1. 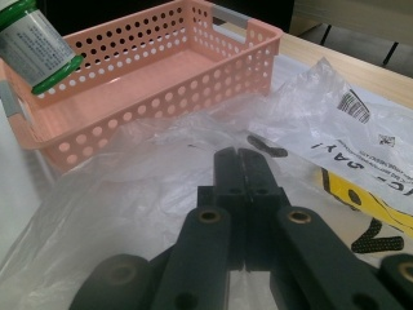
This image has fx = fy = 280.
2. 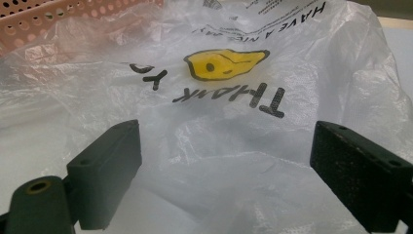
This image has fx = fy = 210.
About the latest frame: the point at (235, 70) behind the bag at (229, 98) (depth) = 4.0 centimeters.
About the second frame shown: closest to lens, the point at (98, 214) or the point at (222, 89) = The point at (98, 214).
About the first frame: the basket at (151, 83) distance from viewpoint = 43.0 centimeters.
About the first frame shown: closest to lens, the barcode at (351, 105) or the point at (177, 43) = The barcode at (351, 105).
